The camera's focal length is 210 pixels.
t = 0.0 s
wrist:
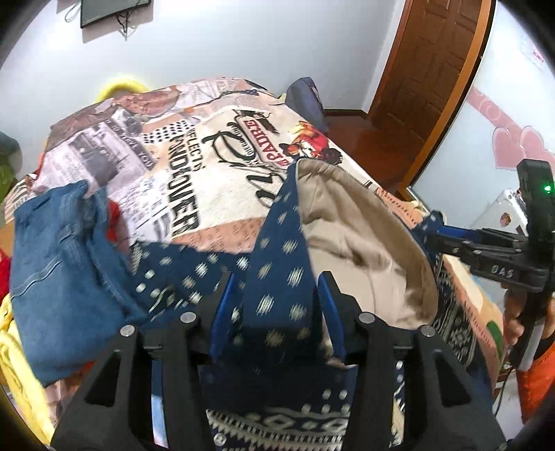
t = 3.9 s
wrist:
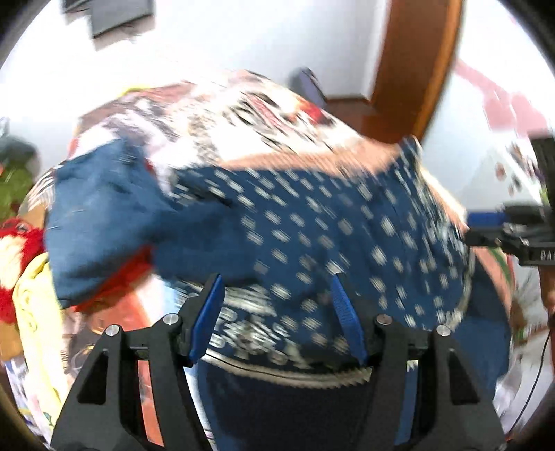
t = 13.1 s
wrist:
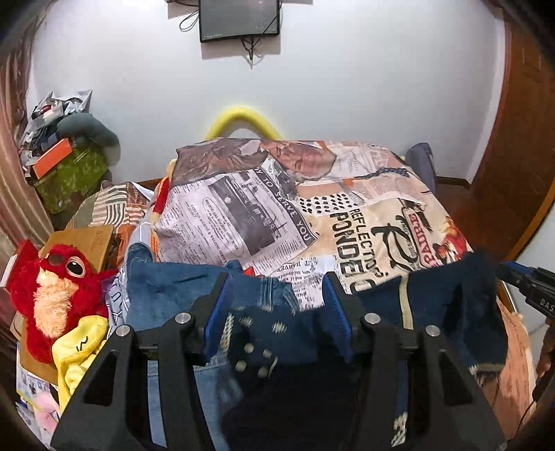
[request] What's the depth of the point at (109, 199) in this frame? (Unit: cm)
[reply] 64.3 centimetres
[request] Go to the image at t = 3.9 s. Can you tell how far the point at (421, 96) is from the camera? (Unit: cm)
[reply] 126.5 centimetres
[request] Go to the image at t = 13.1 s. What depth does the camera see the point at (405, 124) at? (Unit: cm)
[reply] 114.6 centimetres
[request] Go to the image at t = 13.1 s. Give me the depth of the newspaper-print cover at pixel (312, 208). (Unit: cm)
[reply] 46.8 centimetres
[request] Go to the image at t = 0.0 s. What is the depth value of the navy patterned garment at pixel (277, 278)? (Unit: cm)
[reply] 14.8 centimetres
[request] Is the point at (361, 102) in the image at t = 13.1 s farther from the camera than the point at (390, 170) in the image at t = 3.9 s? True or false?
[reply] true
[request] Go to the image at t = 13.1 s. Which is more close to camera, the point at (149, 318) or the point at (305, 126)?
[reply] the point at (149, 318)
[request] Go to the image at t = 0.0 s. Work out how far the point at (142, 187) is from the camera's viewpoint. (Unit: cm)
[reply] 35.8 centimetres
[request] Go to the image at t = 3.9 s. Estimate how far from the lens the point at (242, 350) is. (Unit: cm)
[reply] 16.5 centimetres
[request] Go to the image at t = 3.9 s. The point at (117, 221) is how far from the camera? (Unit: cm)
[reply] 22.0 centimetres
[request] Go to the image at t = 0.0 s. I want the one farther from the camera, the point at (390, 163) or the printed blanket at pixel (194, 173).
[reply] the point at (390, 163)
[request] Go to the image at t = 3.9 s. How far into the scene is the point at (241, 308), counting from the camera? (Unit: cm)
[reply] 19.4 centimetres
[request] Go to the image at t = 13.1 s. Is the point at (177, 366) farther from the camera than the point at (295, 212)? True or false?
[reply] false
